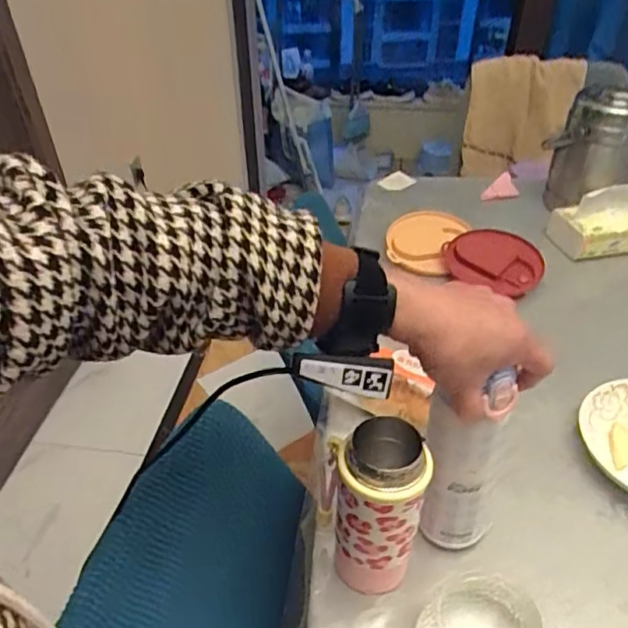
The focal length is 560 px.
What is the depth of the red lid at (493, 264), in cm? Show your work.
Edge pixels: (446, 244), (543, 276)
Real size ≈ 16.2 cm
Size in pixels = sqrt((543 - 446)^2 + (276 - 244)^2) = 102 px
Distance = focal length * real size / size in pixels = 560 * 16.2 / 102 = 88.9 cm
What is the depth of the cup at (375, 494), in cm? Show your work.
Edge pixels: (378, 416), (386, 593)
Real size ≈ 15.4 cm
Size in pixels = sqrt((386 - 378)^2 + (593 - 416)^2) = 177 px
Distance = focal length * real size / size in pixels = 560 * 15.4 / 177 = 48.7 cm
